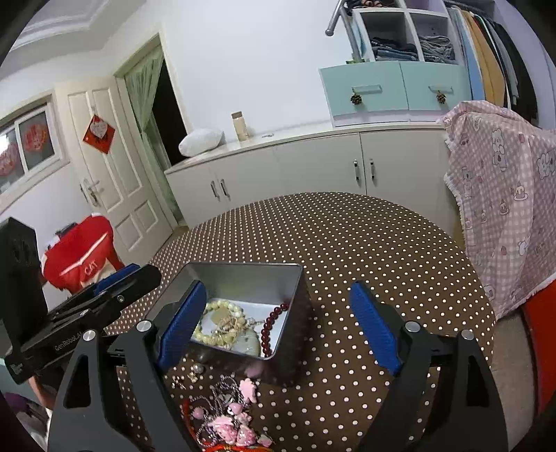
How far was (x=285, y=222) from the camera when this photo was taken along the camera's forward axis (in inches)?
15.31

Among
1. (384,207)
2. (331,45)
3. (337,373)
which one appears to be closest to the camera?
(337,373)

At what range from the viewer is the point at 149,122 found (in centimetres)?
198.2

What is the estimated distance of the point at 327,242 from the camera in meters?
0.309

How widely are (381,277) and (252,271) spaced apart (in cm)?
14.6

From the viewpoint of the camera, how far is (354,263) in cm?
25.8

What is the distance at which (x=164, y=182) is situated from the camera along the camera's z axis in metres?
2.203

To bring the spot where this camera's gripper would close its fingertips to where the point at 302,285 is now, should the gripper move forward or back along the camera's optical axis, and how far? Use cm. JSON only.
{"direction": "forward", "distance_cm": 4.8}

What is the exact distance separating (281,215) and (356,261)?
193 millimetres

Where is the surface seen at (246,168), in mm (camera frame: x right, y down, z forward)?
(-151, -285, 1027)

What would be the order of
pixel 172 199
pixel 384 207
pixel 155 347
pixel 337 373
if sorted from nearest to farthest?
pixel 155 347 < pixel 337 373 < pixel 384 207 < pixel 172 199

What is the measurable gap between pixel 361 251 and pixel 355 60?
94.6 cm

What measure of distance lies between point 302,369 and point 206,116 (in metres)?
1.664

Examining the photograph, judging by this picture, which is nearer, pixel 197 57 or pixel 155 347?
pixel 155 347

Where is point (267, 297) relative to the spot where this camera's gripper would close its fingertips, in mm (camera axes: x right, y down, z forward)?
(-13, 41, 97)

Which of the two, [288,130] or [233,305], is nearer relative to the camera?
[233,305]

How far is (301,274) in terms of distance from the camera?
176 millimetres

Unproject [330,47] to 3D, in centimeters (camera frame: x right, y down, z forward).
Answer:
(31.0, -105.0, 90.6)

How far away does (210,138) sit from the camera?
4.417ft

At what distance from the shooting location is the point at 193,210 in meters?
1.299

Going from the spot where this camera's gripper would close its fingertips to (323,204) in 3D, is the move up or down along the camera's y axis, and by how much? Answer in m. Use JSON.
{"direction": "up", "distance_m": 0.078}

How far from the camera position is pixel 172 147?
7.239 ft

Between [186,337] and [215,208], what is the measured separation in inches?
47.47

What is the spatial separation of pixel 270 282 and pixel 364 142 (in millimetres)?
797

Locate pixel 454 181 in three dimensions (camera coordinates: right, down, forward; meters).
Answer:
(0.769, -0.194, 0.683)

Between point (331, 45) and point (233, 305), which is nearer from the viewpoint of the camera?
point (233, 305)

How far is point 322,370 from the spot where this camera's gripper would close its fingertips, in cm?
10.0
